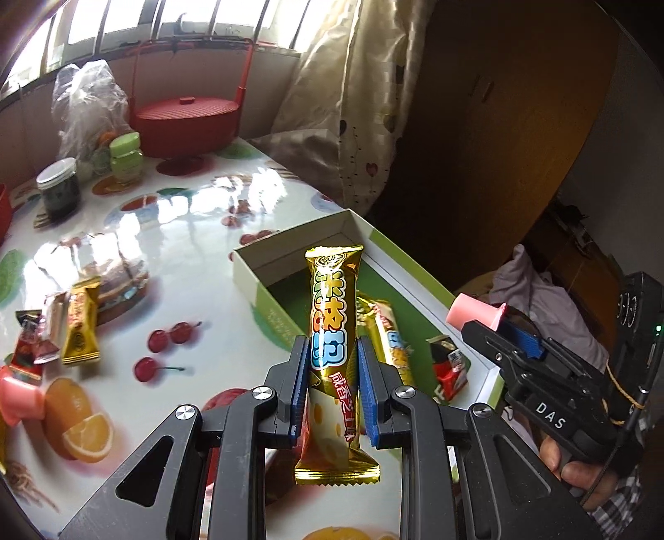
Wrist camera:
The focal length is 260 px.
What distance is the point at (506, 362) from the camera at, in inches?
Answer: 5 in
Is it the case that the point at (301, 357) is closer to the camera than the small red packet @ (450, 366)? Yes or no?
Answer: Yes
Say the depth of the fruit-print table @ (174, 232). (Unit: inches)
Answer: 9 in
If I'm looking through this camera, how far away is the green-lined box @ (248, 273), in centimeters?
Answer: 19 cm
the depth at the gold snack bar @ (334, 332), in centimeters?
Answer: 11 cm
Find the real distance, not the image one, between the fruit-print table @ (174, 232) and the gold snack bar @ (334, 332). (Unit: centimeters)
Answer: 22 cm
